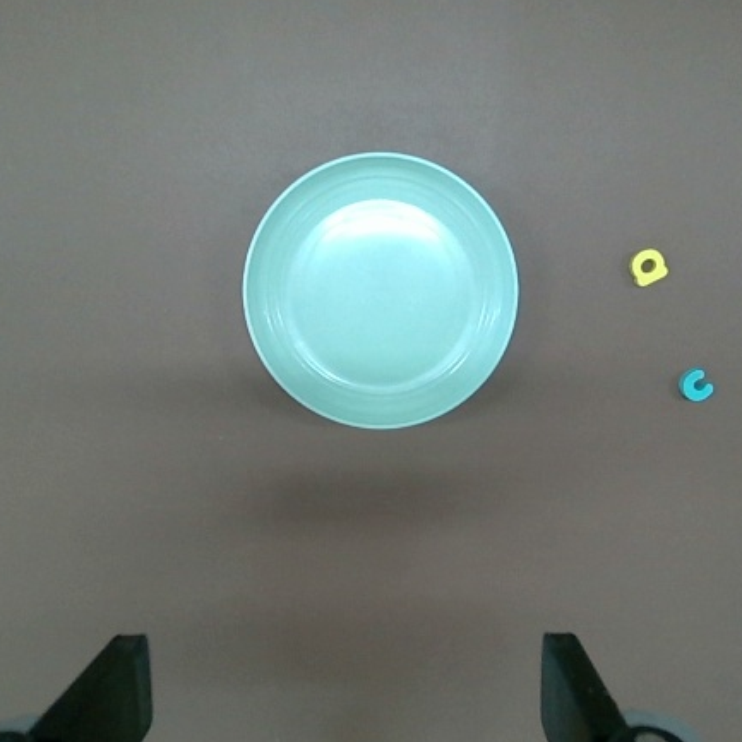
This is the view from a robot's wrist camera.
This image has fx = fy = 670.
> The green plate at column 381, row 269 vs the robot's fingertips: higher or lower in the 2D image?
higher
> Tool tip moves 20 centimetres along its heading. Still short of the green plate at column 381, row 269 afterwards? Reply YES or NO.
YES
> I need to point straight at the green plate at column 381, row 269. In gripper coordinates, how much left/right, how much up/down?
0.4 centimetres to the right; 12.7 centimetres up
